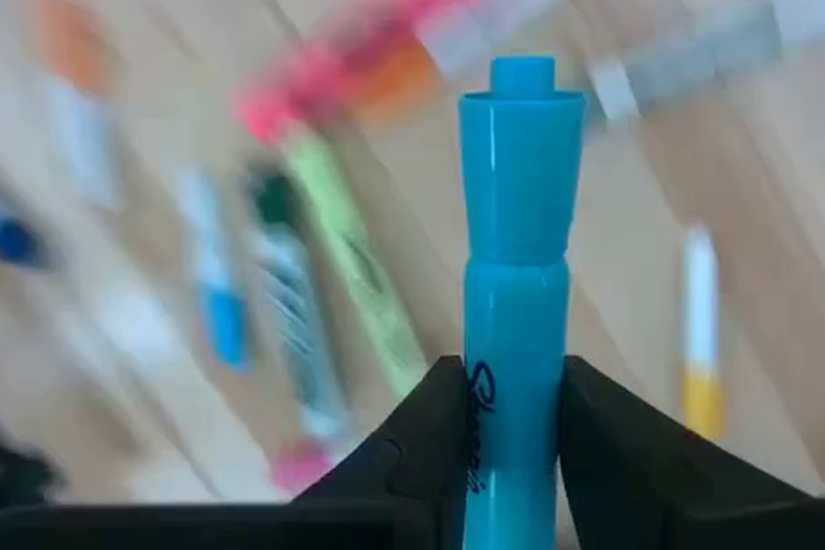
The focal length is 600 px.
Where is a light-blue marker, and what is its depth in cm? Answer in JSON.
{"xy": [521, 117], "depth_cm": 7.9}
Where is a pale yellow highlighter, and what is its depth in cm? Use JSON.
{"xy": [703, 407], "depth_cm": 23.0}
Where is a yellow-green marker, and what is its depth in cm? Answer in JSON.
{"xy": [345, 237], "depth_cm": 23.4}
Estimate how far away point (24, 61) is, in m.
0.260
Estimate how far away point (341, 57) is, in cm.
22.2
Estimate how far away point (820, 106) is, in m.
0.201
